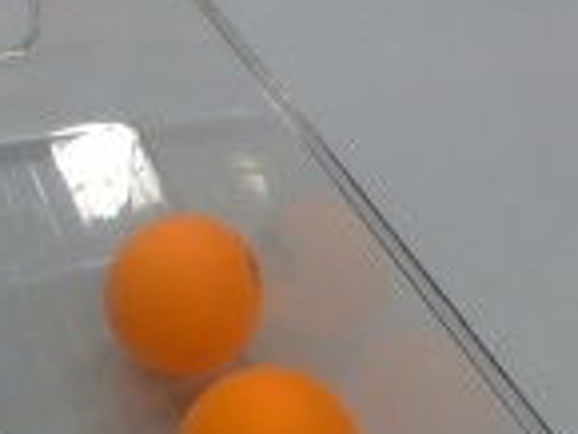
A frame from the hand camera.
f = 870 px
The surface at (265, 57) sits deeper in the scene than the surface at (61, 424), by 0.147 m.
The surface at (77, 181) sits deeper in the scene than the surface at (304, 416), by 0.107 m.
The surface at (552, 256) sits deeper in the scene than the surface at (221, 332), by 0.088 m.
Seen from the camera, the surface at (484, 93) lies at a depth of 0.371 m.
